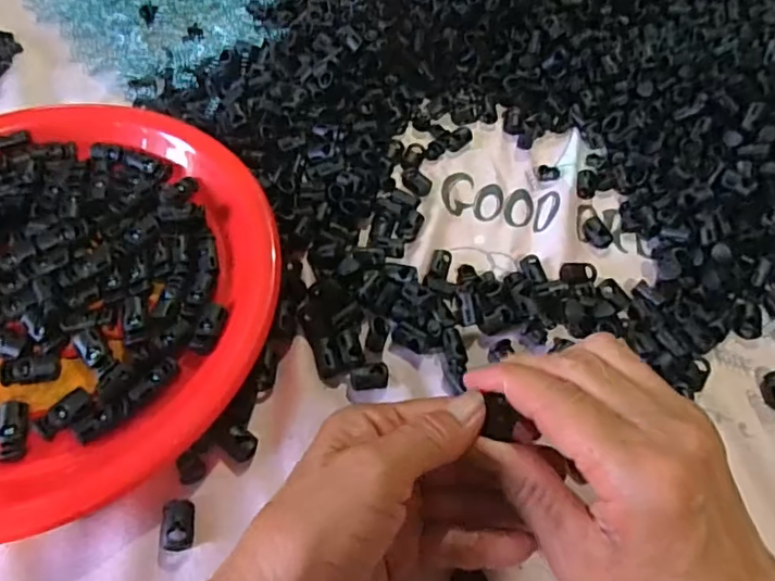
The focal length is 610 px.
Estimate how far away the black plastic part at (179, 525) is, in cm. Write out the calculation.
Endpoints: (179, 498), (175, 553)
True size ~ 2.5 cm
Size in the image = sqrt((179 - 175)**2 + (553 - 498)**2) = 55 px
Distance from the camera = focal length * true size / size in the image = 610 * 2.5 / 55 = 27.7 cm
